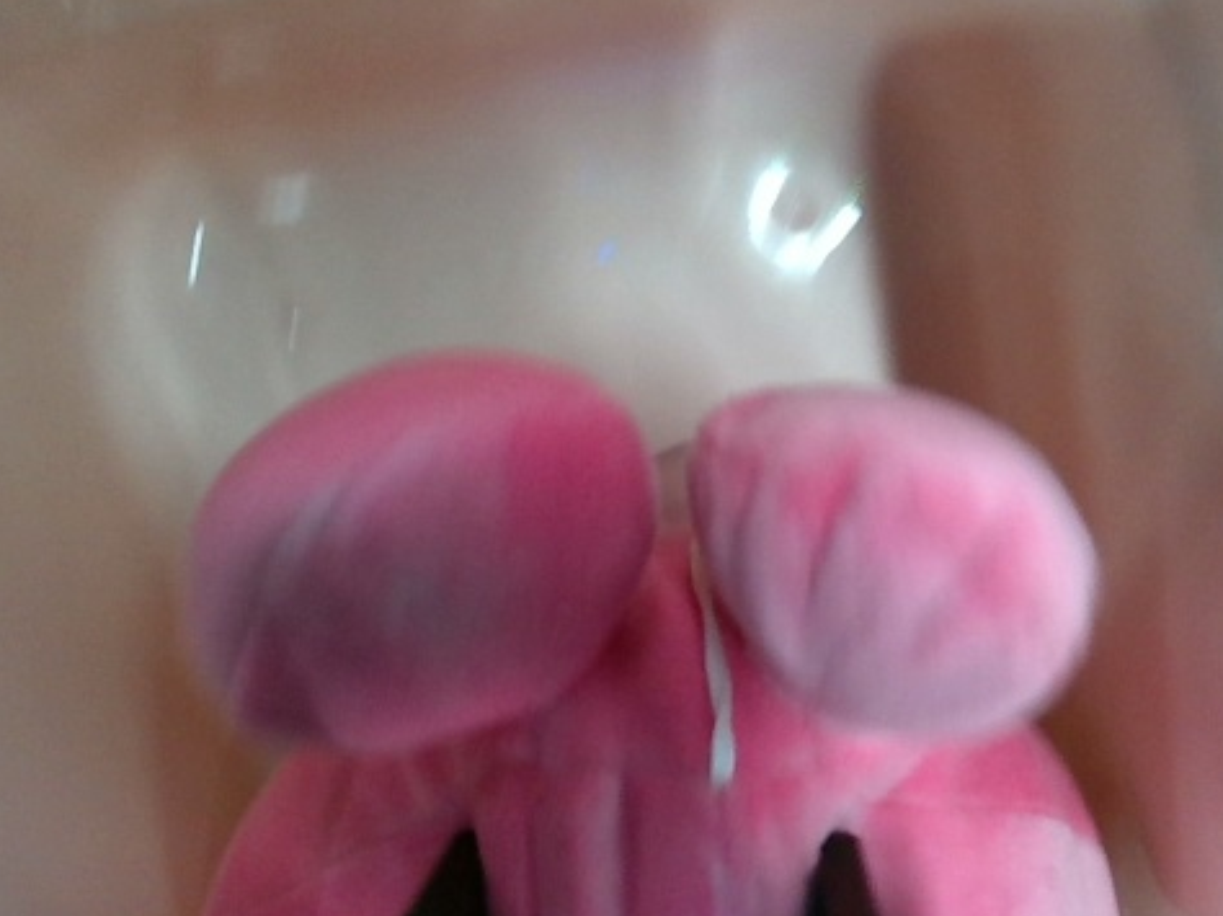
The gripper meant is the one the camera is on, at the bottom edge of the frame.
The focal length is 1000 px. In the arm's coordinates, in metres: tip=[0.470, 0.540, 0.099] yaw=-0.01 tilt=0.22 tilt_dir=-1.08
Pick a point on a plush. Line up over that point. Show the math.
Plush: at (878, 553)
Where the gripper would land: (663, 891)
Gap right in the picture: about 0.035 m
Gap up in the picture: about 0.055 m
Picture right, in the arm's axes = (cos(yaw), sin(yaw)) = (cos(-0.01), sin(-0.01)) = (1.000, -0.010)
Picture up, in the arm's axes = (-sin(yaw), cos(yaw)) = (0.010, 1.000)
Move = gap right * picture right + gap up * picture up = 0.035 * (1.000, -0.010) + 0.055 * (0.010, 1.000) = (0.036, 0.055) m
Target = tip + move = (0.470, 0.540) + (0.036, 0.055) = (0.506, 0.595) m
Distance to move = sqrt(0.036^2 + 0.055^2) = 0.066 m
Lined up to begin with (within 0.02 m)? 0.066 >= 0.02, so no
